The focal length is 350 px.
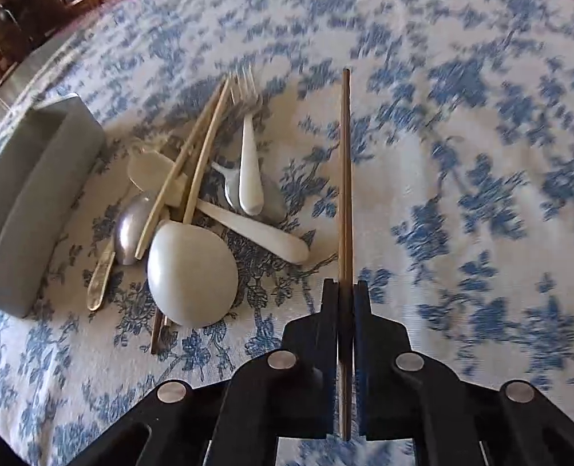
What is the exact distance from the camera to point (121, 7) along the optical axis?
2.094 ft

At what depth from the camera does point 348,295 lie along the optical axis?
11.8 cm

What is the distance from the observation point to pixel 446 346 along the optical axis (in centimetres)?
14.6

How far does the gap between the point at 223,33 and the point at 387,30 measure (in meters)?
0.197

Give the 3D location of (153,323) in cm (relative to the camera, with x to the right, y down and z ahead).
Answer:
(-8.0, 5.4, 19.3)

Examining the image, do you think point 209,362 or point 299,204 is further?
point 299,204

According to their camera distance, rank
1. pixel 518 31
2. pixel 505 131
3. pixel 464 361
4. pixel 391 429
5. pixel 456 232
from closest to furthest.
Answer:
pixel 391 429
pixel 464 361
pixel 456 232
pixel 505 131
pixel 518 31

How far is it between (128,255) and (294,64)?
0.210 metres

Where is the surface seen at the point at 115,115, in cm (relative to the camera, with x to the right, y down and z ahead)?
(-19.3, -12.2, 33.9)

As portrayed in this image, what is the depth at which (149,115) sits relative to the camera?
314 millimetres

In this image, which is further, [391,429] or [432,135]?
[432,135]

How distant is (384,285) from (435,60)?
0.198 metres

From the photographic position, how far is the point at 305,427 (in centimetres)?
7.1

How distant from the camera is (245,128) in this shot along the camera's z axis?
0.243 meters

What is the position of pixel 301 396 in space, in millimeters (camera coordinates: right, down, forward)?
(2, 38, 76)

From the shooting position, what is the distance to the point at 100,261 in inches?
9.05

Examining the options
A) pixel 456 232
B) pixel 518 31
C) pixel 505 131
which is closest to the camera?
pixel 456 232

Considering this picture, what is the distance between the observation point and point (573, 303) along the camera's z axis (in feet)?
0.431

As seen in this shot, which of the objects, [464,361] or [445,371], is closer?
[445,371]

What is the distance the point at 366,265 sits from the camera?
0.179 m

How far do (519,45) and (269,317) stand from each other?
0.308m

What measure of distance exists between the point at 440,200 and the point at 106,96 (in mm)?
401

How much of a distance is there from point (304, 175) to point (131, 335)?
14.9 centimetres
